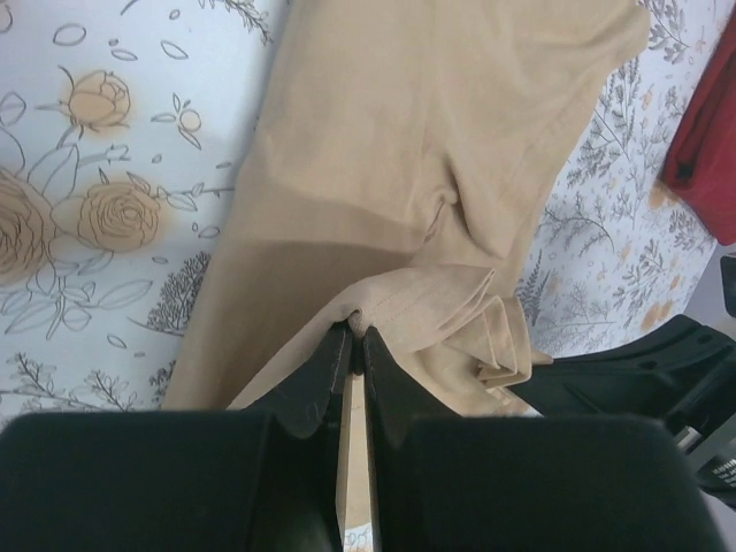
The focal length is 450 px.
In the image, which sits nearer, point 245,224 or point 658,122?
point 245,224

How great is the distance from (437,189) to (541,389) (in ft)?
0.461

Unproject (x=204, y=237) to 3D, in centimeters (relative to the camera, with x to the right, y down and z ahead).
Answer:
(-6.4, -1.8, 18.5)

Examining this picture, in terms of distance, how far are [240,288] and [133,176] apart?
0.196ft

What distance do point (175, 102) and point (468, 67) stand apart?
0.454ft

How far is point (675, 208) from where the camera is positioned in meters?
0.459

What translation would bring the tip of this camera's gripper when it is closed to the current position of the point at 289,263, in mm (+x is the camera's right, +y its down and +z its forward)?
(-30, -25, 53)

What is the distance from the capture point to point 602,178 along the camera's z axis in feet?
1.153

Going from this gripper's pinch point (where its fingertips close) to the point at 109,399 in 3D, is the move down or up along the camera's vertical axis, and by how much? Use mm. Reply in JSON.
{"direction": "down", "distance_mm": 32}

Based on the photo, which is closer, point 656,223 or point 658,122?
point 658,122

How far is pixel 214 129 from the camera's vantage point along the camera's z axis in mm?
172

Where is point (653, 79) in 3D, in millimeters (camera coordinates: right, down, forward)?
(229, -155, 345)

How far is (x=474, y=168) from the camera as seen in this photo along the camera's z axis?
24.0 cm

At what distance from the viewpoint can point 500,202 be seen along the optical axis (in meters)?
0.268

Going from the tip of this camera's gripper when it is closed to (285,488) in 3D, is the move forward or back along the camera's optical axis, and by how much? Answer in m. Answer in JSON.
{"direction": "back", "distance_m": 0.110}

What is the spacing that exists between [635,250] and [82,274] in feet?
1.514

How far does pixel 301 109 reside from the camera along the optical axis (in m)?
0.177

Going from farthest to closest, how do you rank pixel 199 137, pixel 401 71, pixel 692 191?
pixel 692 191 > pixel 401 71 > pixel 199 137

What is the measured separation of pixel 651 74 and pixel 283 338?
0.342 meters

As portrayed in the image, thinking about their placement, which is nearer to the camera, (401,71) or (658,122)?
(401,71)

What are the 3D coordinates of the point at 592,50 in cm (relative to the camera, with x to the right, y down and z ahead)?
(13.7, -13.5, 26.2)

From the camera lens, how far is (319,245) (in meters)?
0.207

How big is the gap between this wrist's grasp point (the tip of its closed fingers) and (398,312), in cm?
2.8

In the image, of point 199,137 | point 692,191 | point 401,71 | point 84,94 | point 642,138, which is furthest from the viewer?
point 692,191

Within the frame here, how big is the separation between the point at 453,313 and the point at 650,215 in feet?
1.141

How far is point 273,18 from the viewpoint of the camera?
170 millimetres

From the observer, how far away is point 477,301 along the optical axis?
0.200m
